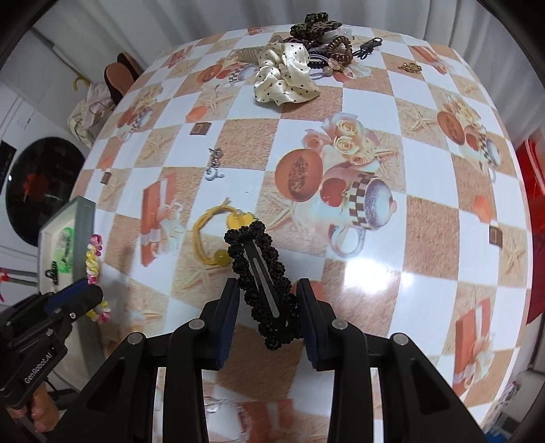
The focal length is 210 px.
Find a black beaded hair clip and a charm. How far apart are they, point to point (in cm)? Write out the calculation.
Black beaded hair clip: at (265, 285), depth ≈ 11.7 cm
Charm: at (211, 172), depth ≈ 19.9 cm
Gap in the image plane ≈ 10.5 cm
Depth gap = 19.9 - 11.7 = 8.2 cm
Total distance = sqrt(gap in the image plane^2 + depth gap^2) = sqrt(10.5^2 + 8.2^2) = 13.3 cm
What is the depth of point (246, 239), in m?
0.13
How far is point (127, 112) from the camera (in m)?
0.29
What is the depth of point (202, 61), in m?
0.28
